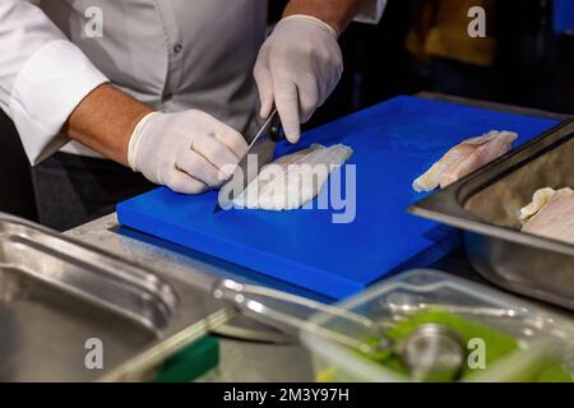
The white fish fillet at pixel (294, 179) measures 6 centimetres across.
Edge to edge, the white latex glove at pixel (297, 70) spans 12 centimetres.
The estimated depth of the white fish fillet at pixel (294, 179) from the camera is 163 centimetres.
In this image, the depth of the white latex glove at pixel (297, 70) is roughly 181 centimetres.
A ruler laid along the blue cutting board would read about 54 centimetres.
